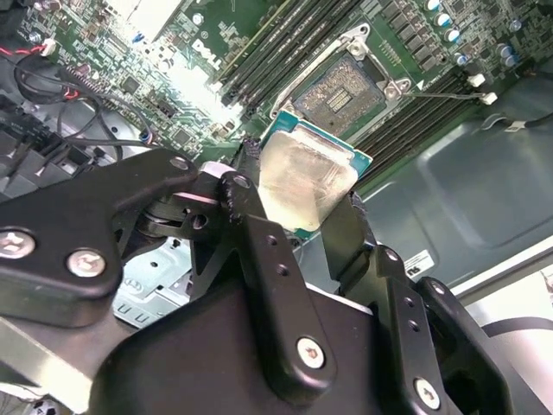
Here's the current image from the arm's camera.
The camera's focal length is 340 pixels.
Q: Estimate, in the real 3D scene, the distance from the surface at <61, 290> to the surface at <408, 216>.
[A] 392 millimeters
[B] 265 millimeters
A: B
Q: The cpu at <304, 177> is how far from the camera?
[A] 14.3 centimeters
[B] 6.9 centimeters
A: A
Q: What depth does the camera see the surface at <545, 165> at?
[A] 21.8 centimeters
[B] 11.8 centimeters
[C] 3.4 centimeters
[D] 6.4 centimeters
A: A
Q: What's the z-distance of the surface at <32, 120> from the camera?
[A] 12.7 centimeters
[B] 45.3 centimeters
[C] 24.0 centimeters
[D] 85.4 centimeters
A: C
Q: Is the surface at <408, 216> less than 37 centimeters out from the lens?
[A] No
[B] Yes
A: B
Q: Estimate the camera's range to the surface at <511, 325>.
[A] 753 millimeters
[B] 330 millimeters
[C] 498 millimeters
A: B
